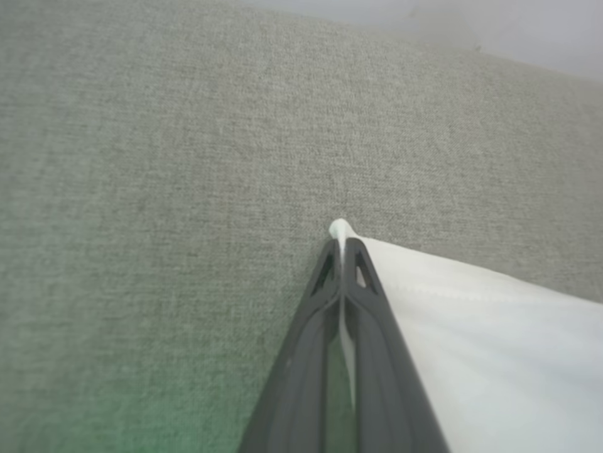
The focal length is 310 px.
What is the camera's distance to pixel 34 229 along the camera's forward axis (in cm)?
8.5

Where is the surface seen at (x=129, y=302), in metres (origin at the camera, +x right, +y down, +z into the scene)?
(-0.043, 0.019, 0.081)

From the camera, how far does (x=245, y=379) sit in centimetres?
7.7

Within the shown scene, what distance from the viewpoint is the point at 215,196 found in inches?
3.76

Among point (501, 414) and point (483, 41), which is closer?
point (501, 414)

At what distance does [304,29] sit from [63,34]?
0.091 meters

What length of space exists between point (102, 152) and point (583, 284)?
0.577 feet

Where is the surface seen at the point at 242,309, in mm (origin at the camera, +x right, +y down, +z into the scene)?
(-16, 22, 84)

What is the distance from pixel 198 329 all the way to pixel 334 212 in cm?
5.2

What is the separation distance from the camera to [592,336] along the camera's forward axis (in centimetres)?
9.9

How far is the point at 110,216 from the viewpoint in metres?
0.089

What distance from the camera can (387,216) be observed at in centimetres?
10.4

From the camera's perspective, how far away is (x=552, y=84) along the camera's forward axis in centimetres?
15.9

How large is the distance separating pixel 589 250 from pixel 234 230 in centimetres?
14.1

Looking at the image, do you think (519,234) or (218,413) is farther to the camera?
(519,234)

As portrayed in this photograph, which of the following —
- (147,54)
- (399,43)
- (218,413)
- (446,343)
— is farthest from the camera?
(399,43)

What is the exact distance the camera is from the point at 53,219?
8.7 cm

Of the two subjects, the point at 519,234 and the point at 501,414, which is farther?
the point at 519,234

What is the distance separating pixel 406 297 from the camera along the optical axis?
0.321 ft

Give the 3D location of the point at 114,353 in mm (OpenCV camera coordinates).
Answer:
(-45, 31, 76)

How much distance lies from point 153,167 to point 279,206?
3.9cm

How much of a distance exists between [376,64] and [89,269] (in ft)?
0.435

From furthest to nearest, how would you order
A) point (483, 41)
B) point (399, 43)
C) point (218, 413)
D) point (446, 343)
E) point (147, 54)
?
point (483, 41), point (399, 43), point (147, 54), point (446, 343), point (218, 413)
